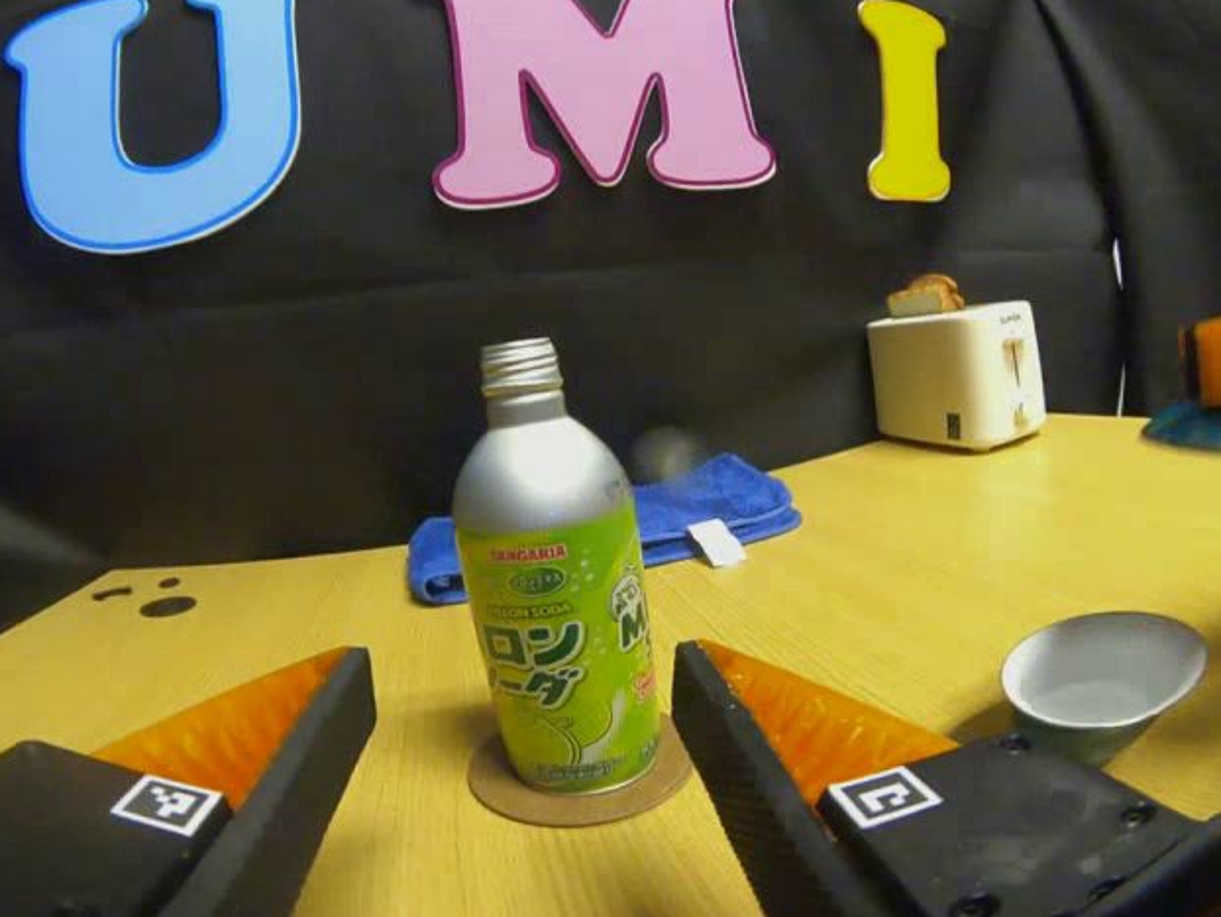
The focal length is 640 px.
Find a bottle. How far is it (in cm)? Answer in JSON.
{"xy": [540, 509], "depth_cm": 18.1}
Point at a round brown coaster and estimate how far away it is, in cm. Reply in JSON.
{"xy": [548, 809], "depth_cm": 17.7}
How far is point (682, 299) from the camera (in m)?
0.608
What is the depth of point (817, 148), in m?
0.600
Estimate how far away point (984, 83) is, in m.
0.608
